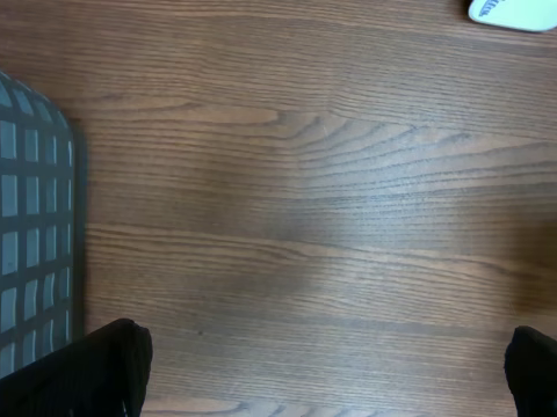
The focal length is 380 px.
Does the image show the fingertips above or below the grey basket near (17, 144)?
below
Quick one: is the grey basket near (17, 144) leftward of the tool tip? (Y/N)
Y
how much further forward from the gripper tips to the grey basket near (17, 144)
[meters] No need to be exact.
0.16 m
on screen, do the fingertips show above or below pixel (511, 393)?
above
